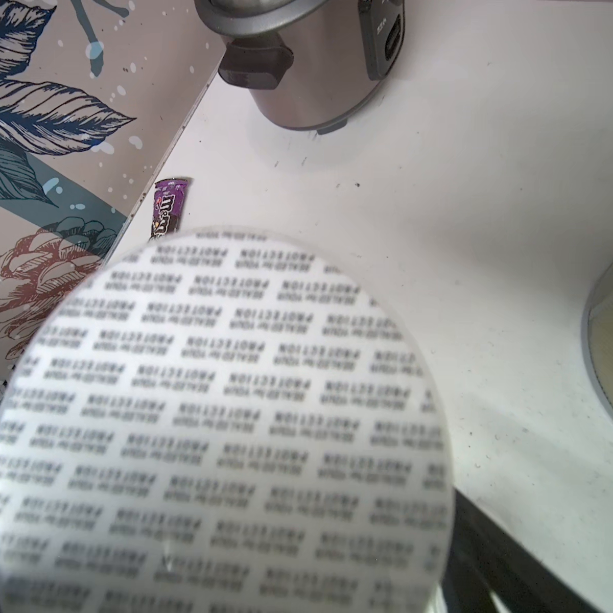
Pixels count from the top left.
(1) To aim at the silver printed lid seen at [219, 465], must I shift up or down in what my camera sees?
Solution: Up
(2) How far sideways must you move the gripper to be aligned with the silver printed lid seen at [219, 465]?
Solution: Left: 0.007 m
